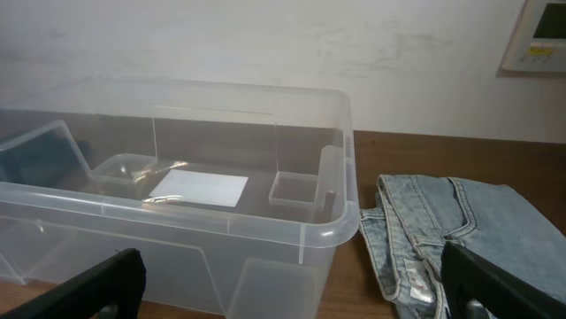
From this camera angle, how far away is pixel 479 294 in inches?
2.73

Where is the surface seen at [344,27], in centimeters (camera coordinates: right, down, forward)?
(11.7, -24.0, 52.4)

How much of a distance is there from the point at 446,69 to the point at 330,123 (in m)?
0.304

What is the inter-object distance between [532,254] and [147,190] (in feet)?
1.521

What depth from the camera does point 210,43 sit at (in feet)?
1.847

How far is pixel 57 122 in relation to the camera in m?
0.372

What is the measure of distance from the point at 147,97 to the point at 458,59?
549mm

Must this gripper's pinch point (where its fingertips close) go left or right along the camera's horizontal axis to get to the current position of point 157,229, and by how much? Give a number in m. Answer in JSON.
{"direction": "left", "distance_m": 0.082}

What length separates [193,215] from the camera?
177 mm

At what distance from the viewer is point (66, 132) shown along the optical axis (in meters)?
0.379

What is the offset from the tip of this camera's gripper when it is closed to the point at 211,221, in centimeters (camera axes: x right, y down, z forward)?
(-4.1, 0.4, 7.9)

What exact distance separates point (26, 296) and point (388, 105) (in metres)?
0.608

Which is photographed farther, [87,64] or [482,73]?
[87,64]

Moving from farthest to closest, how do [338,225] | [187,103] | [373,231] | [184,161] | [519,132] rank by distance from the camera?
[519,132] > [184,161] > [187,103] > [373,231] > [338,225]

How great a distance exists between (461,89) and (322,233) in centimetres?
54.1

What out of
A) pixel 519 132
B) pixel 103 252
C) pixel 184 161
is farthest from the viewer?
pixel 519 132

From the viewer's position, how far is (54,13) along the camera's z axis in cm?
56.6

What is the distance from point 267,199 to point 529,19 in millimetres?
532

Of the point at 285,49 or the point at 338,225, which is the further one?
the point at 285,49

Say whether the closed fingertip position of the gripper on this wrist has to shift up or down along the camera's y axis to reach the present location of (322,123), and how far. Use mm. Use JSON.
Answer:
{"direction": "up", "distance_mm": 84}

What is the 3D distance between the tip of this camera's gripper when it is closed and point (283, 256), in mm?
95

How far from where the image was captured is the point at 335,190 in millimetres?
223

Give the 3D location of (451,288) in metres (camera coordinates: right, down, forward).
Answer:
(0.049, 0.037, 0.081)

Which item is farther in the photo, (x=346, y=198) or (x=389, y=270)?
(x=389, y=270)

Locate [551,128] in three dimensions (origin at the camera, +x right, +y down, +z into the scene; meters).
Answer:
(0.547, -0.061, 0.574)

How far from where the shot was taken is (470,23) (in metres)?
0.499

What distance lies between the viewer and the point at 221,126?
1.418ft
